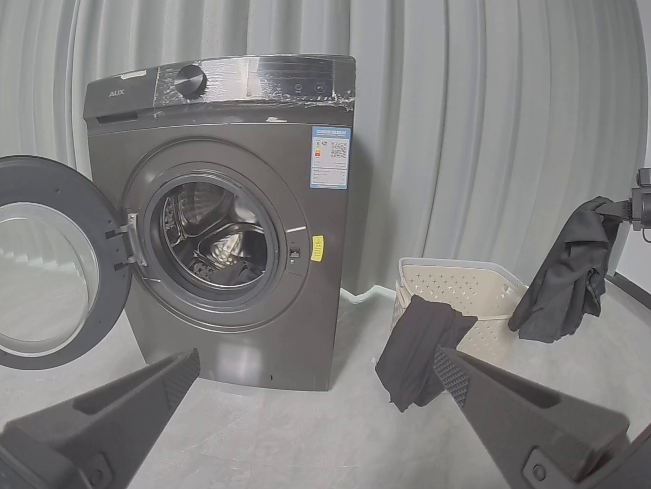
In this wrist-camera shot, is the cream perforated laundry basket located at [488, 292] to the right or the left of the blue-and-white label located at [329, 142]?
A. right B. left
A. right

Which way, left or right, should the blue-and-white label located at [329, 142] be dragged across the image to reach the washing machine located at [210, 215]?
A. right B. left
B. left

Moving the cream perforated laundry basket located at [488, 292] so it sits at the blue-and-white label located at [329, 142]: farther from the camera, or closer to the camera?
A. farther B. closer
B. closer

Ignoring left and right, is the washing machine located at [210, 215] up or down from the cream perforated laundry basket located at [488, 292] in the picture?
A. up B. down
A. up

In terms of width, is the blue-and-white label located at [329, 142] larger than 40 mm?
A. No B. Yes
B. Yes

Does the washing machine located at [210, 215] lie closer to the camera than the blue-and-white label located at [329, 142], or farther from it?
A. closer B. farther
B. farther

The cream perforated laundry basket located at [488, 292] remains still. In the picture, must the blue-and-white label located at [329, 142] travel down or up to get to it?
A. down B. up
A. down

